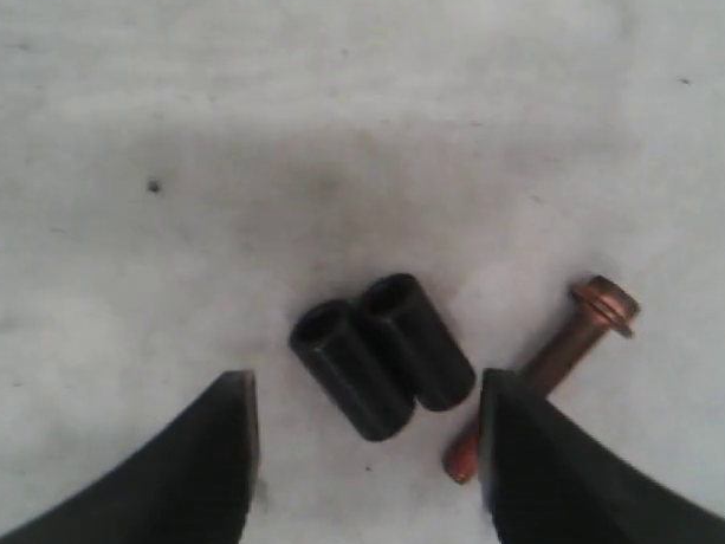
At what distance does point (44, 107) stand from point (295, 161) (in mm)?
52

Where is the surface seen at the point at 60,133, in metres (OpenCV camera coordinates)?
(-0.062, -0.028, 0.120)

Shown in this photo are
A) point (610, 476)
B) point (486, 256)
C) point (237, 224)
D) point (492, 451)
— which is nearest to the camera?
point (610, 476)

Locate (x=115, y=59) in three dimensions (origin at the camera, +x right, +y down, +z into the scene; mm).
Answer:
(-50, -43, 119)

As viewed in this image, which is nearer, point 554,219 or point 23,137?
point 23,137

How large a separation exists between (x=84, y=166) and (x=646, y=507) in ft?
0.384

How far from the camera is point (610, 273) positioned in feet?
0.597

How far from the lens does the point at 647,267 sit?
18.6 centimetres

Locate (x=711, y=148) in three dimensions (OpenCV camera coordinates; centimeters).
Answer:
(10.8, -3.8, 18.0)

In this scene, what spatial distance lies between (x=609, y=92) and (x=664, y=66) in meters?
0.019

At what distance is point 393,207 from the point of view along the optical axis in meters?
0.150

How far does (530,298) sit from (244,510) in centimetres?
10.3

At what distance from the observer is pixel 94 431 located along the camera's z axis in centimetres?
14.3

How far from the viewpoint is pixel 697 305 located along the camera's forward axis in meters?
0.199

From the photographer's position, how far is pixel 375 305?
14.8 cm

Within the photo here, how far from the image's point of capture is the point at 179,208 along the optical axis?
13.2 centimetres

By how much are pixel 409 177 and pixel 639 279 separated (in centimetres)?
8.9

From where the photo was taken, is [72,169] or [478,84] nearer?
[72,169]

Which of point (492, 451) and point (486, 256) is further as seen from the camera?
point (486, 256)

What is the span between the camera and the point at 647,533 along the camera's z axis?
0.065 m

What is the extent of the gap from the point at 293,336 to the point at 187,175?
4.6 centimetres

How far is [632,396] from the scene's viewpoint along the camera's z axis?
0.202 meters

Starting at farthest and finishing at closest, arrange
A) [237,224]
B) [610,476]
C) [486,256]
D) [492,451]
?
1. [486,256]
2. [237,224]
3. [492,451]
4. [610,476]
